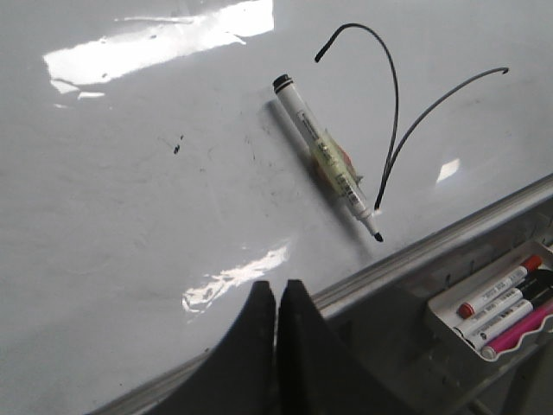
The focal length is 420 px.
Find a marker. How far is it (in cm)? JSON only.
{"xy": [342, 177], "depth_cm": 29.8}
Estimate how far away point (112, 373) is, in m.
0.243
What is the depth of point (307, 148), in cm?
31.8
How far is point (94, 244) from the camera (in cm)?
25.2
